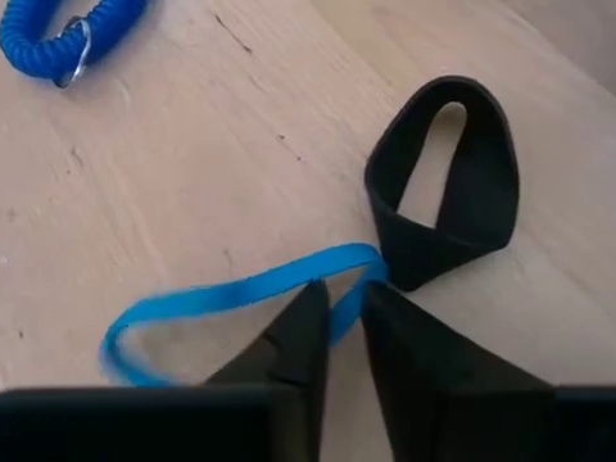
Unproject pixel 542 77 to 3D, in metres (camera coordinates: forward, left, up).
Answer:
(0.114, -0.065, 0.043)

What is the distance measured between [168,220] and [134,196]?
0.043 feet

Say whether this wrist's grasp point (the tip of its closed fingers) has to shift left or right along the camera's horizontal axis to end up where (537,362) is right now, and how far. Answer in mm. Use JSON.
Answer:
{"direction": "right", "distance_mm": 41}

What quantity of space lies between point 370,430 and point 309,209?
56 millimetres

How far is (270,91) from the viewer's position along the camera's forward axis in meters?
0.123

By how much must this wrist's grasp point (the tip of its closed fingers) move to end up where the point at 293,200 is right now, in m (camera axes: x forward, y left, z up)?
(0.004, 0.015, 0.026)

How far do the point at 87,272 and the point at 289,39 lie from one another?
0.293 feet

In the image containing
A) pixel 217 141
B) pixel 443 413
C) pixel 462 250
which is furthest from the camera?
pixel 217 141

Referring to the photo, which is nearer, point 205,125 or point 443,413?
point 443,413

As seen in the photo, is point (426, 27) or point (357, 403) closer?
point (357, 403)

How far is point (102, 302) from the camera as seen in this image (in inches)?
4.33

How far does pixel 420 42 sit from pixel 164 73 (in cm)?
7.8

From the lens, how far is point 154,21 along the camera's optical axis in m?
0.134

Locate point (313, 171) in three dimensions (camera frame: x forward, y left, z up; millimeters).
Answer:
(115, -2, 16)

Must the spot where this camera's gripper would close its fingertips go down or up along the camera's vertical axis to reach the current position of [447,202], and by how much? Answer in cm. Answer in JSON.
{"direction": "up", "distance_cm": 2.5}

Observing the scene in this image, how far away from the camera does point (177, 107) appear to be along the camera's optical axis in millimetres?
125

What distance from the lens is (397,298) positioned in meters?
0.093

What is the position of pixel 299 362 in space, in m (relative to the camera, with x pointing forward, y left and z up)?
(0.064, 0.001, -0.020)

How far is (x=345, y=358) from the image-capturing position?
4.01 inches

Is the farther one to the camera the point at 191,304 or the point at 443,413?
the point at 191,304

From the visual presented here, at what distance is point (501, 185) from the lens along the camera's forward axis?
0.101m

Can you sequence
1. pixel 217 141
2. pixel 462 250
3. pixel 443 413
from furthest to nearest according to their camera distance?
pixel 217 141, pixel 462 250, pixel 443 413

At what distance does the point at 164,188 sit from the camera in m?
0.118

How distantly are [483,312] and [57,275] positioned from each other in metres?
0.112

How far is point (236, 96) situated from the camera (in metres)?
0.123

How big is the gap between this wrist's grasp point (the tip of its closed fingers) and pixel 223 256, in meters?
0.036

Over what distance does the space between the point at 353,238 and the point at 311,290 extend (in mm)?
21
